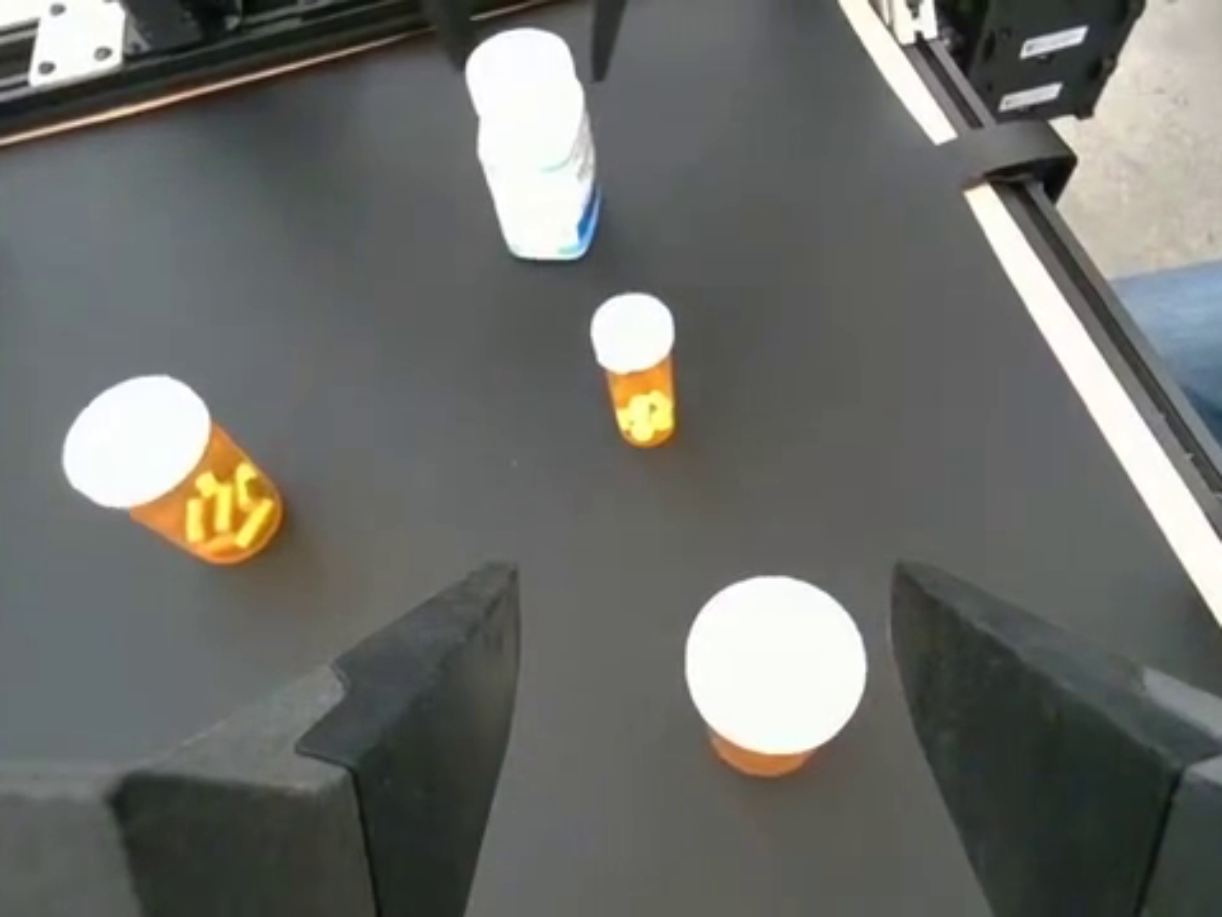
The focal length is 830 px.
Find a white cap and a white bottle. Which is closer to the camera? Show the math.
White cap: at (775, 640), depth ≈ 21.2 cm
White bottle: at (535, 151), depth ≈ 31.3 cm
Comparison: 21.2 < 31.3
Answer: white cap
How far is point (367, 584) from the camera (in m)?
0.303
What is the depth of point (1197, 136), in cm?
142.7
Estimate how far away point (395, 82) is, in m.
0.432
